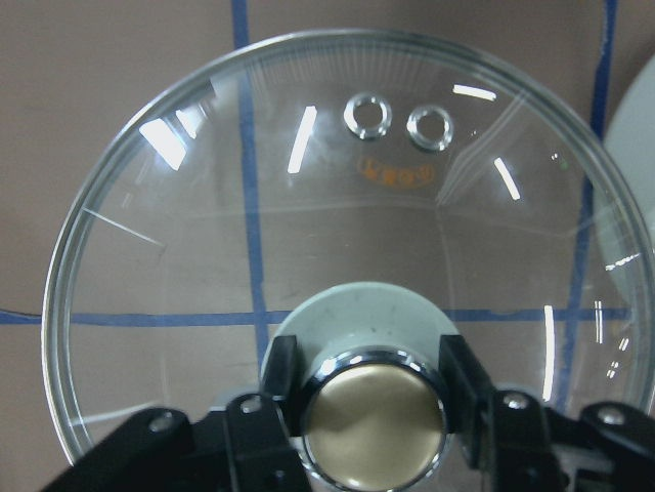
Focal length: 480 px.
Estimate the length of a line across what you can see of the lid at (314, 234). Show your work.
Real size ≈ 22.3 cm
Edges: (54, 257), (636, 206)
Size in pixels = √((636 − 54)² + (257 − 206)²) = 584 px
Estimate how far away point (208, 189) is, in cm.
29.3
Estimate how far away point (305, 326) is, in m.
0.149
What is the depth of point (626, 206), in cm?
18.7
